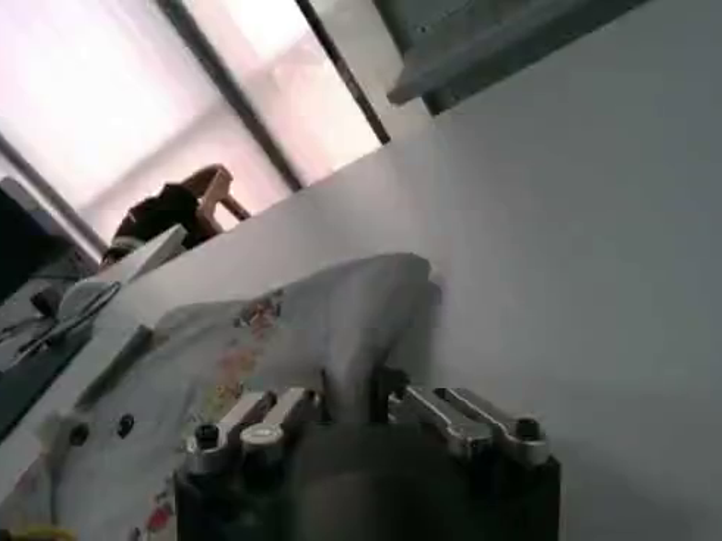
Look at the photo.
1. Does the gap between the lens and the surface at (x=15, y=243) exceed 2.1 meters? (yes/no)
no
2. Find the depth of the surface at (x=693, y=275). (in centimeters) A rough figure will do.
Around 17 centimeters.
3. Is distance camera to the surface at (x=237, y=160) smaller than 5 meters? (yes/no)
yes
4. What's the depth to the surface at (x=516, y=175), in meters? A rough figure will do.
0.30 meters, roughly.
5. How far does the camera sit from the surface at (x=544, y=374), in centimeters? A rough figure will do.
Estimated at 17 centimeters.
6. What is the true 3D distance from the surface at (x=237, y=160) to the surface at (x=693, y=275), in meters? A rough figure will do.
Approximately 1.98 meters.
